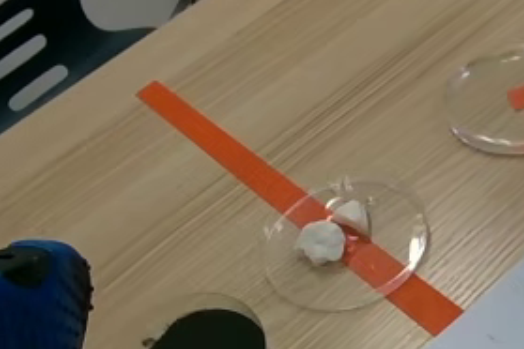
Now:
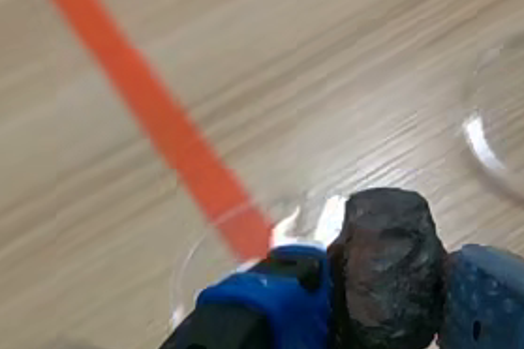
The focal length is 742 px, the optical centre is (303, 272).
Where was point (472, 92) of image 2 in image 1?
[452, 97]
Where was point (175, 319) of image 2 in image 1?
[268, 272]
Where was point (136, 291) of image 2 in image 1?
[236, 264]
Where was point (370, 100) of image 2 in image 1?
[382, 118]
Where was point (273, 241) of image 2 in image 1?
[327, 214]
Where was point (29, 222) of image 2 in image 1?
[156, 240]
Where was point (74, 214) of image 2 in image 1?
[186, 229]
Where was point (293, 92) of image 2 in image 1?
[327, 125]
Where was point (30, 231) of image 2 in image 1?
[158, 245]
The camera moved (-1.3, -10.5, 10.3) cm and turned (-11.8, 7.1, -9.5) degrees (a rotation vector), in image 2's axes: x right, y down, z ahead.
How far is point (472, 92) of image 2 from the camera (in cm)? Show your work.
Same point in image 1: (452, 97)
Lens distortion: small
Without the rotation = (452, 97) rotated by (11.8, -7.1, 9.5) degrees = (406, -47)
Parallax in y = -47 − 92 = -139 px
Pixels from centre = -47 − 272 = -319 px
Depth = (focal length × move down − pixels from centre × move ahead) ÷ parallax = (742 × (-10.5) − (-319) × 10.3) ÷ (-139) = (-7791 − (-3285.7)) ÷ (-139) = -4505.3 ÷ (-139) = 32.4 cm
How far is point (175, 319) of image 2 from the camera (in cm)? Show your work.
Same point in image 1: (268, 272)
Lens distortion: small
Without the rotation = (268, 272) rotated by (11.8, -7.1, 9.5) degrees = (187, 103)
Parallax in y = 103 − 319 = -216 px
Pixels from centre = 103 − 272 = -169 px
Depth = (focal length × move down − pixels from centre × move ahead) ÷ parallax = (742 × (-10.5) − (-169) × 10.3) ÷ (-216) = (-7791 − (-1740.7)) ÷ (-216) = -6050.3 ÷ (-216) = 28.0 cm
